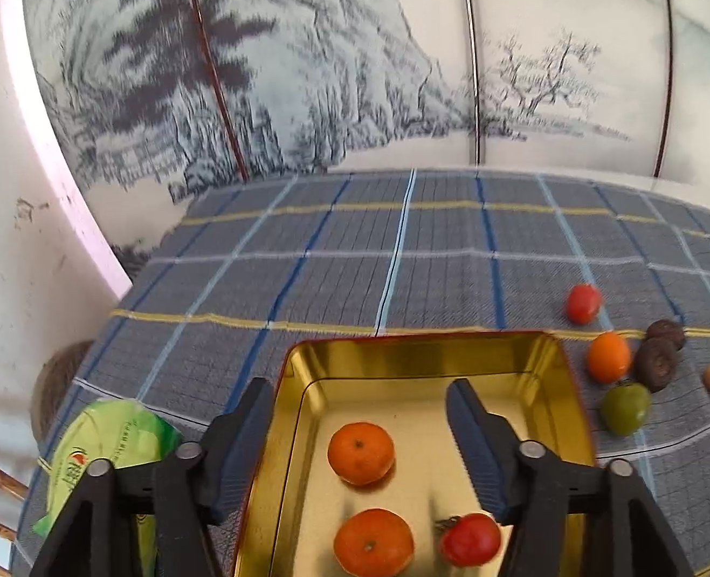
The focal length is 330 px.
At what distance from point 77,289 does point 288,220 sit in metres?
0.756

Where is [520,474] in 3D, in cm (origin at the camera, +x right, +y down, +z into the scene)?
(3.9, 4.4, 6.3)

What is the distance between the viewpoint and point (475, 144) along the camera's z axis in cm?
61.0

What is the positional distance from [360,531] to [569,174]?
594 mm

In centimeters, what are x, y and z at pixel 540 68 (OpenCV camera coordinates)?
(36.1, -43.6, 47.1)

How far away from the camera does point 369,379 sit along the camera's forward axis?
236 mm

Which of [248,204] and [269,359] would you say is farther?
[248,204]

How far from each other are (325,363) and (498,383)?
0.125m

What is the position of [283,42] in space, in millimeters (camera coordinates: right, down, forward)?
(-131, -449, 475)

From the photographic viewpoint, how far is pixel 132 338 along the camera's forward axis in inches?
12.39

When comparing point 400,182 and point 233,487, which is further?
point 400,182

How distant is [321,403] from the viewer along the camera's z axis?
0.229m

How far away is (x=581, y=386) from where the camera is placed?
199 mm

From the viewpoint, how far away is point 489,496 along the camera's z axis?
6.4 cm

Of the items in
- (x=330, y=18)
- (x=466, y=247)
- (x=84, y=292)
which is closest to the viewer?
(x=466, y=247)

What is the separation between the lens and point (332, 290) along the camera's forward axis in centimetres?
32.2

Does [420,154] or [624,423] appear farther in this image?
[420,154]

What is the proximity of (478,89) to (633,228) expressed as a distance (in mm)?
393

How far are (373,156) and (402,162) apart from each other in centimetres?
6.2

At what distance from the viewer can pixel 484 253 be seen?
1.085 feet

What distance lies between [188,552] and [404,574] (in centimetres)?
15.7

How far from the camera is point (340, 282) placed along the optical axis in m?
0.330

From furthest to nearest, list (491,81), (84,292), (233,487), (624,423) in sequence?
1. (84,292)
2. (491,81)
3. (624,423)
4. (233,487)
